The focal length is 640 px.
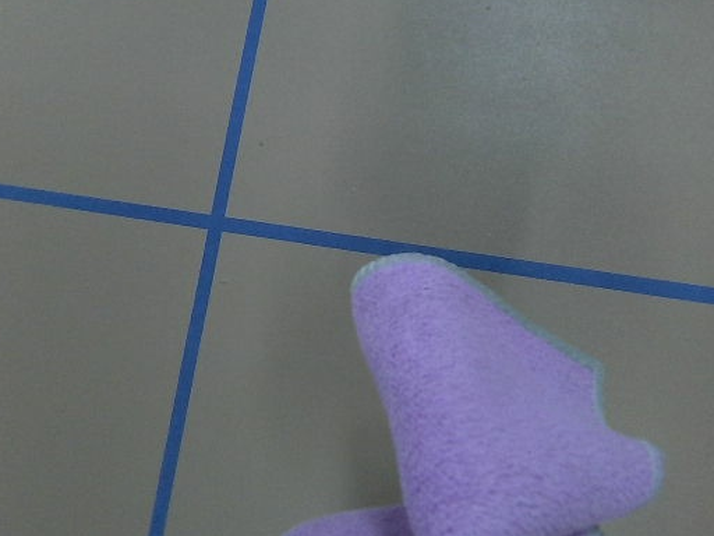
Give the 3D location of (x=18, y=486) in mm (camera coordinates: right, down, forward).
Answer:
(-228, 147, 447)

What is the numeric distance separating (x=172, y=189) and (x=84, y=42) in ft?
0.428

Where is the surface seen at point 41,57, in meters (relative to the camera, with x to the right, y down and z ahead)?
(-0.229, -0.153, 0.472)

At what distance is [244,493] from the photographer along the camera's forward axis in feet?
1.376

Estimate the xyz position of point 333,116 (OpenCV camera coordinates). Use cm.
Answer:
(-1.5, -10.1, 42.9)

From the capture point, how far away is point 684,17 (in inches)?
15.48

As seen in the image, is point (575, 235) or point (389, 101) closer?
point (575, 235)

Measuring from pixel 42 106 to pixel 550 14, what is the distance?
35.9 centimetres

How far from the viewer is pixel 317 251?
1.391 feet

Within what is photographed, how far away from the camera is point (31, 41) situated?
0.475 metres

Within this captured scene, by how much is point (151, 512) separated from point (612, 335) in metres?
0.314

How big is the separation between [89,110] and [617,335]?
386 millimetres

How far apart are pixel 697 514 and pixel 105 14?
0.508 metres

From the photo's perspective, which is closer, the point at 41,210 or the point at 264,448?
the point at 264,448

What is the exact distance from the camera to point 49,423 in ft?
1.466

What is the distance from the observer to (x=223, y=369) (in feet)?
1.407

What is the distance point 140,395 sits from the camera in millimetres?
437

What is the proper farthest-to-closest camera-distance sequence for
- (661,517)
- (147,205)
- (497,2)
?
(147,205) > (497,2) > (661,517)

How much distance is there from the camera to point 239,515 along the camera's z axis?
41.9cm

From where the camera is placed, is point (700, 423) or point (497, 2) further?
point (497, 2)

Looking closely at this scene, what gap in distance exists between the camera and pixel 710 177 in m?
0.383

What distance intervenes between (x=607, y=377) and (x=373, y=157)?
0.201 metres

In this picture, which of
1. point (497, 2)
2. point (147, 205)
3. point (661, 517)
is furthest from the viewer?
point (147, 205)
